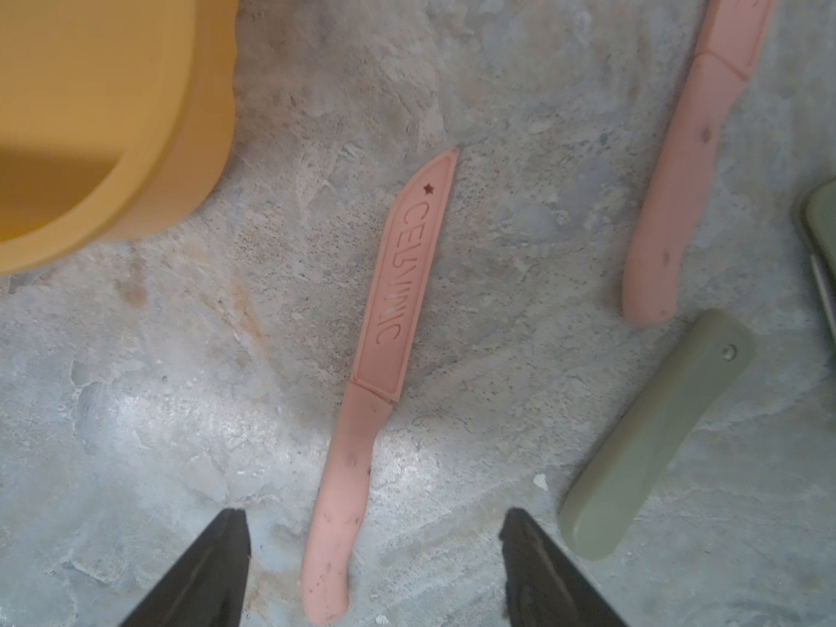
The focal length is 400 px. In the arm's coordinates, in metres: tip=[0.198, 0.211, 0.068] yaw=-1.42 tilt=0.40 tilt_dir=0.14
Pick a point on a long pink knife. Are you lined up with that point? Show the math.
Long pink knife: at (377, 354)
Spot straight below the gripper: (375, 429)
Error right in the picture ≈ 0.000 m
Error up in the picture ≈ 0.027 m
Picture right, in the arm's axes = (cos(yaw), sin(yaw)) = (cos(-1.42), sin(-1.42)) = (0.150, -0.989)
Picture up, in the arm's axes = (-sin(yaw), cos(yaw)) = (0.989, 0.150)
Move = error right · picture right + error up · picture up = 0.000 · (0.150, -0.989) + 0.027 · (0.989, 0.150) = (0.027, 0.004) m
Goal = tip + move = (0.198, 0.211) + (0.027, 0.004) = (0.225, 0.215) m
Length of the move = √(0.027² + 0.004²) = 0.027 m
Lined up (within 0.02 m)? 0.027 ≥ 0.02, so no
